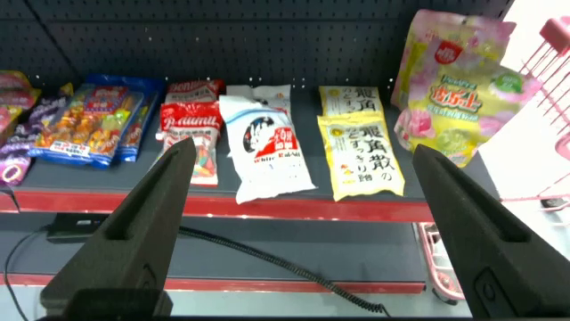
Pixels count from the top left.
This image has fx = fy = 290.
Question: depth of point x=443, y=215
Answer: 10.9 cm

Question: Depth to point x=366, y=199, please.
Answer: 44.6 cm

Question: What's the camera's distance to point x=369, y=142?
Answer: 48.5 cm

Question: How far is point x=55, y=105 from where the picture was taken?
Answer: 56.1 cm

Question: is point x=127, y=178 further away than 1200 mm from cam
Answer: nope

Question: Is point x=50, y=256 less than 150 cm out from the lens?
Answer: yep

